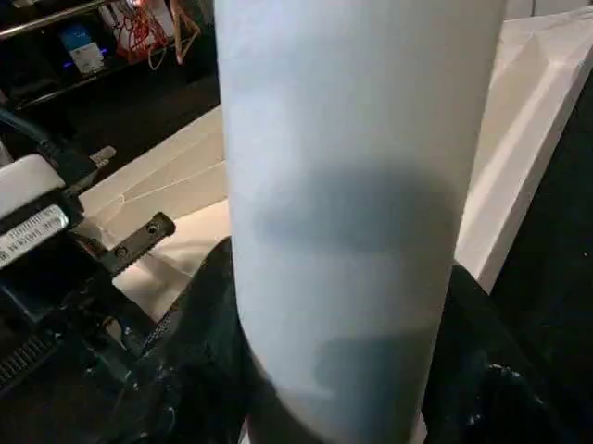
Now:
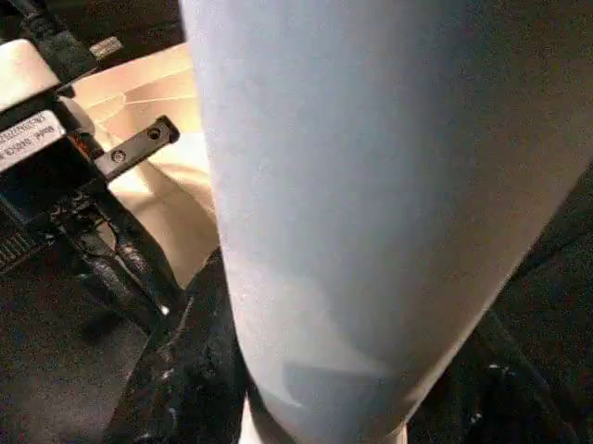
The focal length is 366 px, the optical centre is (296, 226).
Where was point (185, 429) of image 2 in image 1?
on the gripper
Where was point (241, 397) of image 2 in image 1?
on the gripper
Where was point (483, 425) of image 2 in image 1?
on the gripper
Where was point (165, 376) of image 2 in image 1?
on the gripper
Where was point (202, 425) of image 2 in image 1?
on the gripper
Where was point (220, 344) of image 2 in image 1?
on the gripper
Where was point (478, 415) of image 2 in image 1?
on the gripper
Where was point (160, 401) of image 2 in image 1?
on the gripper
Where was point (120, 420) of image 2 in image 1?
on the gripper
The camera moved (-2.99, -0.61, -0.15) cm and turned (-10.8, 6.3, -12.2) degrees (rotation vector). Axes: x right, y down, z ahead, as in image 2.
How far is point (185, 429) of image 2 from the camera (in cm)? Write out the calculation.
Same point in image 1: it moves with the camera, so can't triangulate
Depth by eye ~ 6.2 cm
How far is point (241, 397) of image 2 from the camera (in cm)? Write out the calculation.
Same point in image 1: it moves with the camera, so can't triangulate
Depth by eye ~ 8.2 cm
